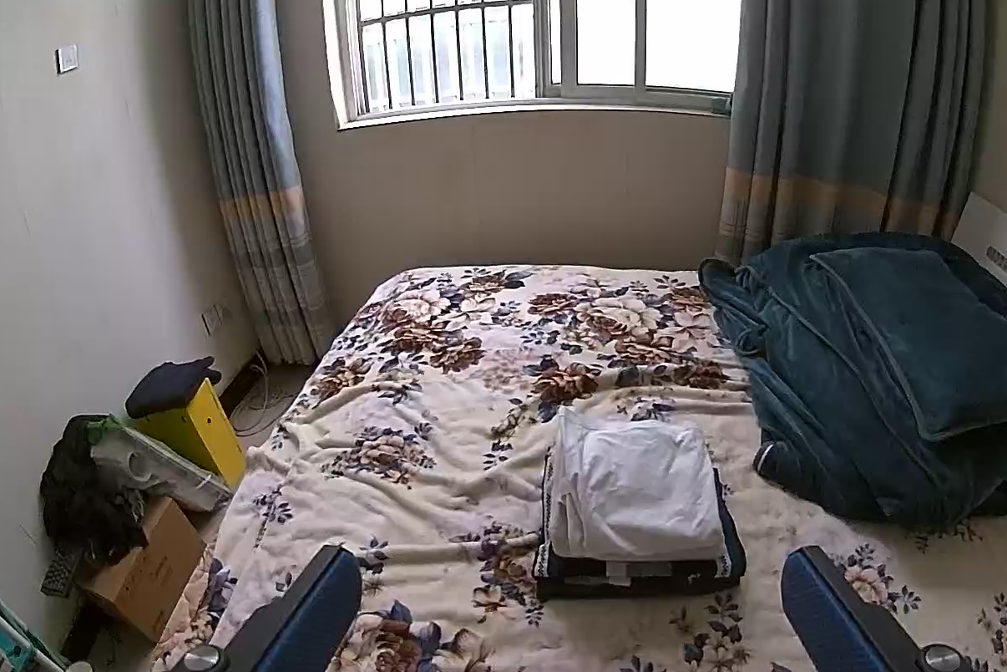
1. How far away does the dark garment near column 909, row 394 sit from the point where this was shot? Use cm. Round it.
75 cm
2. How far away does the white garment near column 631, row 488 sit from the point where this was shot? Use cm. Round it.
68 cm
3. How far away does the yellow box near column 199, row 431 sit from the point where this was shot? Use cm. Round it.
126 cm
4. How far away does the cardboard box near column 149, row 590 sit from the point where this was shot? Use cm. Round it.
98 cm
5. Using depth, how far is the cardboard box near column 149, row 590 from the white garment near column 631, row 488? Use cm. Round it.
134 cm
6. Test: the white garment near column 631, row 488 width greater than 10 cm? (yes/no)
Yes
